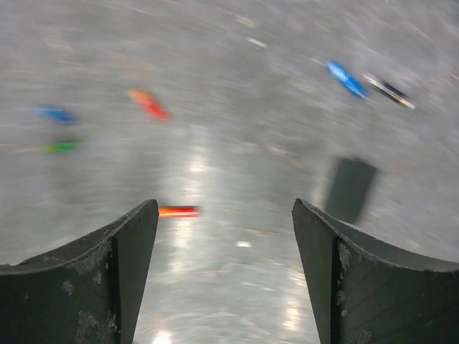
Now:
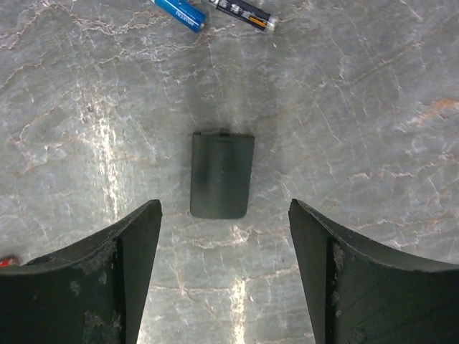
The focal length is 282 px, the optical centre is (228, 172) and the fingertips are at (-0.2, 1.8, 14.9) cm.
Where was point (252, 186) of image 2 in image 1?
[366, 203]
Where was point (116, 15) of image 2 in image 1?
[311, 81]
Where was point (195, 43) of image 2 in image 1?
[354, 104]
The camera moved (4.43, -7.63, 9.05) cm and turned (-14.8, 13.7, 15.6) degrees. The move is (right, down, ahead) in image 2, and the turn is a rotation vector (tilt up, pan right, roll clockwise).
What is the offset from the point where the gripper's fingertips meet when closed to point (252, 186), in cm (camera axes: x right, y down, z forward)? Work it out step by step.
Same point in image 1: (366, 203)
Lens distortion: small
With the camera's turn undone = (366, 203) rotated by (14.8, -13.7, -15.6) degrees = (286, 103)
Parallax in y = 103 - 186 = -83 px
Pixels from centre = 103 - 172 = -69 px
Depth = (focal length · move down - pixels from centre · move ahead) / parallax = (282 · (-7.63) - (-69) · 9.05) / (-83) = (-2151.66 - (-624.45)) / (-83) = -1527.21 / (-83) = 18.4 cm
Right of the camera = (x - centre x) · depth / focal length = (252 - 228) · 18.4 / 282 = 1.6 cm
Down from the camera = (y - centre y) · depth / focal length = (186 - 172) · 18.4 / 282 = 0.9 cm
From the fingertips = (right, down, depth) - fingertips = (1.6, 0.9, 18.4) - (-0.2, 1.8, 14.9) = (1.8, -0.9, 3.5) cm
Would the fingertips close on that exact spot? no
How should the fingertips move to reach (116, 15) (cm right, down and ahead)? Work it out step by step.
Same point in image 1: (311, 81)
Lens distortion: small
With the camera's turn undone = (311, 81) rotated by (14.8, -13.7, -15.6) degrees = (208, -16)
Parallax in x = 208 - 116 = 92 px
Pixels from centre = 208 - 228 = -20 px
Depth = (focal length · move right - pixels from centre · move ahead) / parallax = (282 · 4.43 - (-20) · 9.05) / 92 = (1249.26 - (-181)) / 92 = 1430.26 / 92 = 15.5 cm
Right of the camera ≈ -6.2 cm
Down from the camera ≈ -8.8 cm
From the fingertips = (right, down, depth) - fingertips = (-6.2, -8.8, 15.5) - (-0.2, 1.8, 14.9) = (-6.0, -10.6, 0.6) cm
Would the fingertips close on that exact spot? no
